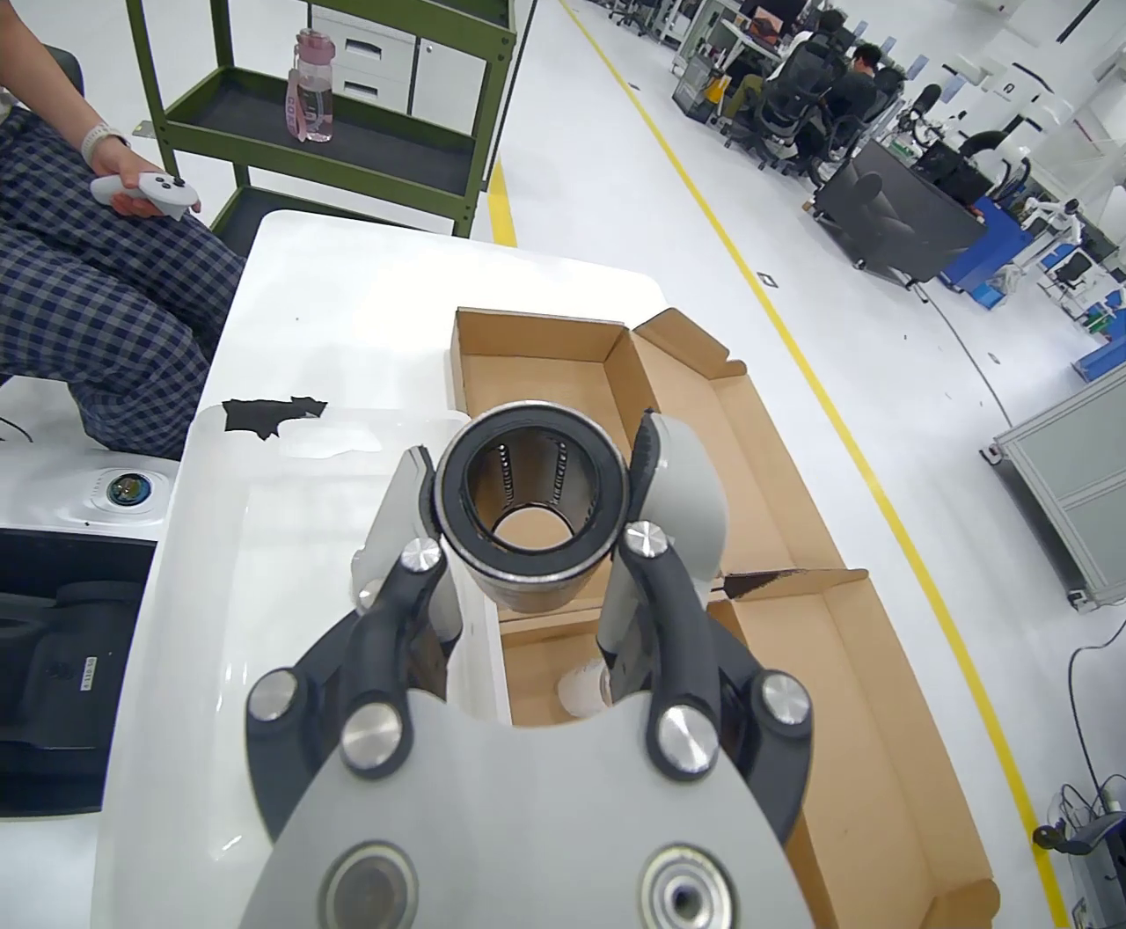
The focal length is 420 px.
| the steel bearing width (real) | 5 centimeters |
